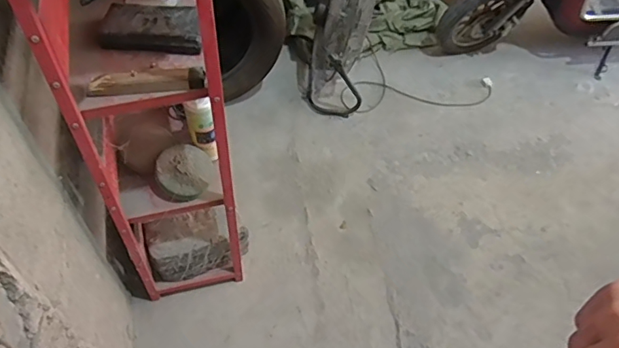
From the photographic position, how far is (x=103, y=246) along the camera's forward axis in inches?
49.90

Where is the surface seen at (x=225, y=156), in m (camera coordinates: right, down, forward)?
(-0.192, -0.038, 1.074)

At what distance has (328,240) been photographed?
1.64 meters

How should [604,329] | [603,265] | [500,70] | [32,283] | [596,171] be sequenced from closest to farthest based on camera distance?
[604,329]
[32,283]
[603,265]
[596,171]
[500,70]

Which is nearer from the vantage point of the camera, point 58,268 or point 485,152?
point 58,268

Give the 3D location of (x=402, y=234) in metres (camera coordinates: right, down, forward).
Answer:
(0.299, 0.201, 1.646)

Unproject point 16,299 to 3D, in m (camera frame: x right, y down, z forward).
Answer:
(-0.476, 0.205, 0.736)

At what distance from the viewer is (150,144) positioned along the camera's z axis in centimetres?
125.2

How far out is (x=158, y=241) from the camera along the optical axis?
1.37 meters

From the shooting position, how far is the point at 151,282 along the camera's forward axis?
4.578ft

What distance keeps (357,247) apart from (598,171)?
0.93 meters

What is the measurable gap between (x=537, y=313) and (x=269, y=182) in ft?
3.03

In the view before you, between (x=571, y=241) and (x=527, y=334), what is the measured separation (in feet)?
1.30

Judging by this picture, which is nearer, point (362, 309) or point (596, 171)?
point (362, 309)

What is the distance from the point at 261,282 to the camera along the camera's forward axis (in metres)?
1.51

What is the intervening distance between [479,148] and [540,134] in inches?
9.68

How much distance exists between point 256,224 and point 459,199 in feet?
2.32

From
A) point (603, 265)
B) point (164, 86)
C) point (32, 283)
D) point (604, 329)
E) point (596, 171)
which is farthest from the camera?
point (596, 171)

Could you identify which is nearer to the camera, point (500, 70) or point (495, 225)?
point (495, 225)

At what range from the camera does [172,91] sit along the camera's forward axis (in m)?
0.91

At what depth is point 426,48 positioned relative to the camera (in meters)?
2.27

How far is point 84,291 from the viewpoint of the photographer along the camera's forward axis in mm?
1033

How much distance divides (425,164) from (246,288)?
810 millimetres
